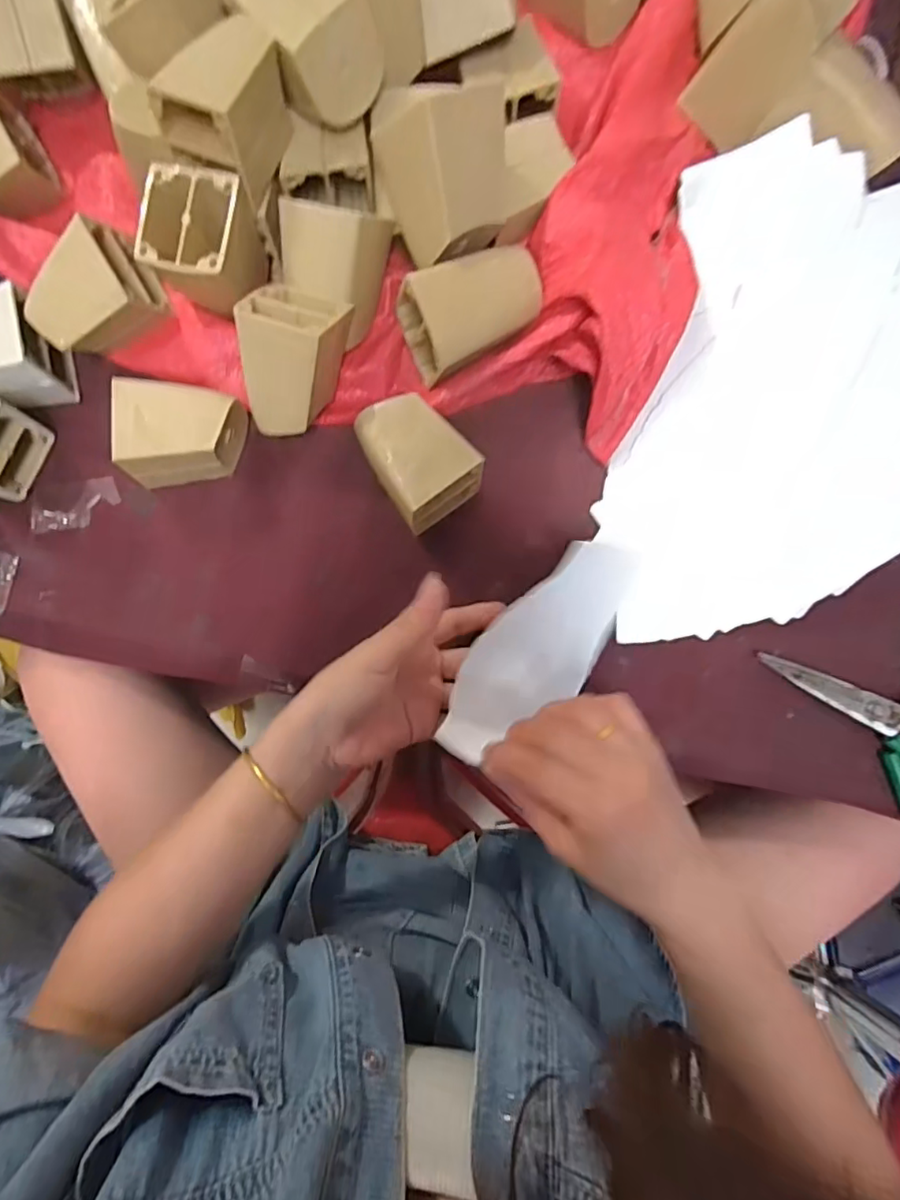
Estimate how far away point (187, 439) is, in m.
0.361
